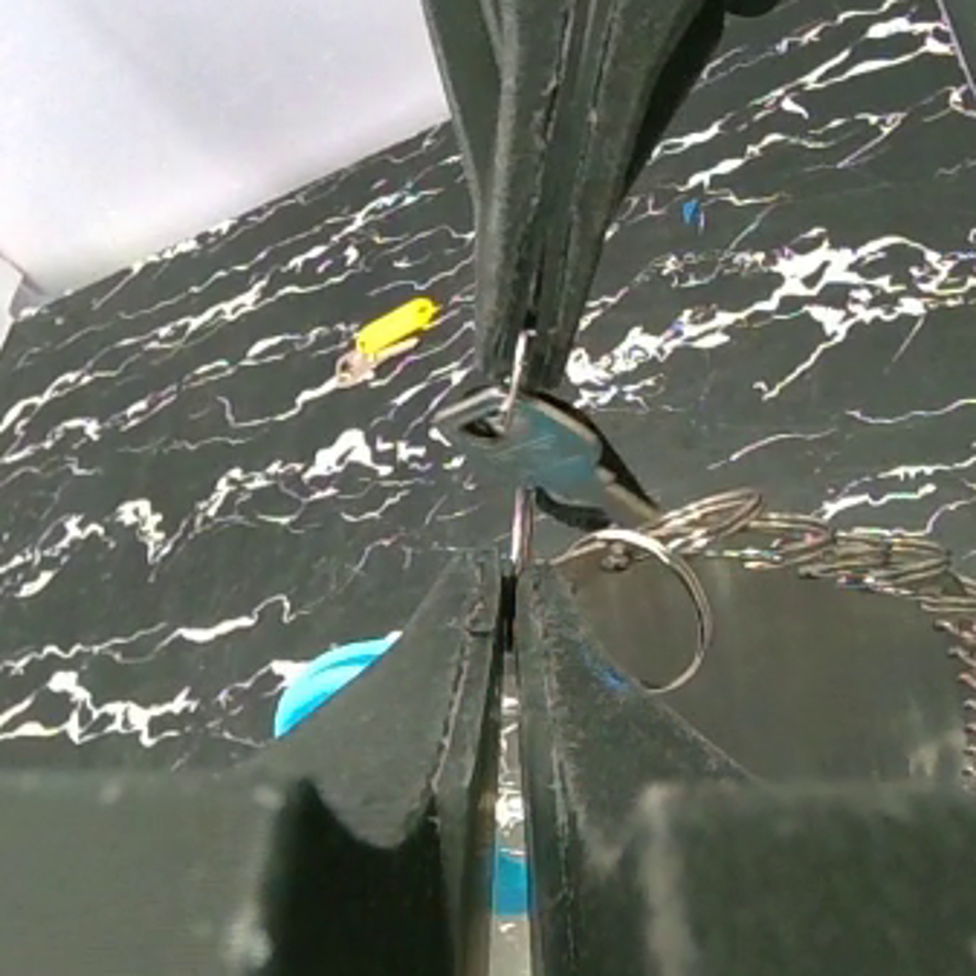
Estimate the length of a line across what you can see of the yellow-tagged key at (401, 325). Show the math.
Physical size ~ 5.2 cm
Opposite edges: (357, 351), (435, 307)
Size in pixels = sqrt((435 - 357)**2 + (351 - 307)**2) = 90 px
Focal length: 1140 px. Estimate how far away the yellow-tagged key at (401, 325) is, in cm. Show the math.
Depth = focal length * physical size / size in pixels = 1140 * 5.2 / 90 = 65.9 cm
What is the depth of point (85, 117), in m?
0.79
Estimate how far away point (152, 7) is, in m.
0.72
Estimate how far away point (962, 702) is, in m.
0.17
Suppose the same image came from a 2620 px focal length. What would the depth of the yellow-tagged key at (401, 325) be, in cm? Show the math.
Depth = focal length * physical size / size in pixels = 2620 * 5.2 / 90 = 151.4 cm
